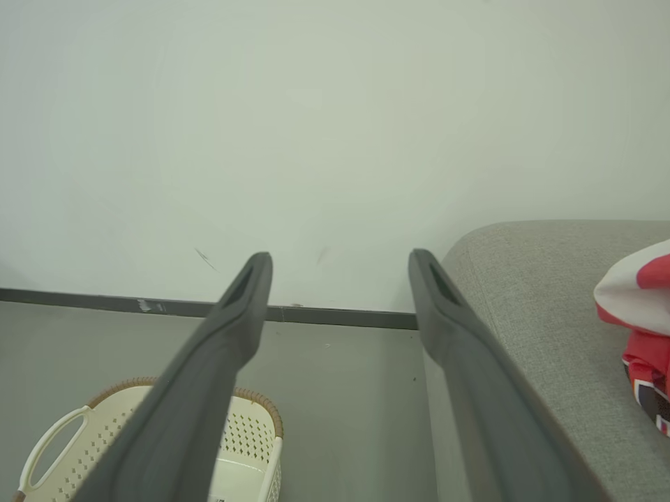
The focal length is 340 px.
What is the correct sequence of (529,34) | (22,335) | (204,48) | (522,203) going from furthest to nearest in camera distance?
(22,335) → (522,203) → (204,48) → (529,34)

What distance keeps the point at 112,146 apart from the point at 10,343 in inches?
22.43

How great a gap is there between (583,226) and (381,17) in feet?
1.174

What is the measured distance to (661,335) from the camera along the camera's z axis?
217 millimetres

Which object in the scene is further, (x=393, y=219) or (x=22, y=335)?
(x=22, y=335)

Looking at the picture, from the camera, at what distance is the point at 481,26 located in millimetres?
432

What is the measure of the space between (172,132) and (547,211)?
0.625m

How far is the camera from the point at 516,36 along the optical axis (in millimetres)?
433

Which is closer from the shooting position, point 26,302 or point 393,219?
point 393,219

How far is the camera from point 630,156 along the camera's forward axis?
19.37 inches

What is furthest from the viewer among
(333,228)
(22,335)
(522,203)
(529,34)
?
(22,335)

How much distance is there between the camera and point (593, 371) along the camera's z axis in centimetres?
25.1

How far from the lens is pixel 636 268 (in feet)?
0.690

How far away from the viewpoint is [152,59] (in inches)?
20.15

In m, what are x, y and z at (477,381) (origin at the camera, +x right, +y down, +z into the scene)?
(0.028, 0.025, 0.069)

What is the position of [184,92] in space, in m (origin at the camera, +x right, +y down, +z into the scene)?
(-0.235, -0.250, 0.534)

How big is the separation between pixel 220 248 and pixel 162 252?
0.457ft

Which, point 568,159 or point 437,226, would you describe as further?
point 437,226

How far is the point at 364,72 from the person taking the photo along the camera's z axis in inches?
18.95

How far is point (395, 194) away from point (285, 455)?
1.497 feet

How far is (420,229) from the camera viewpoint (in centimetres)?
61.1

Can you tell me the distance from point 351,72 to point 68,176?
584 millimetres

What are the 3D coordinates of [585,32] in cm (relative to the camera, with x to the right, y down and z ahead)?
(30.4, -26.5, 41.9)
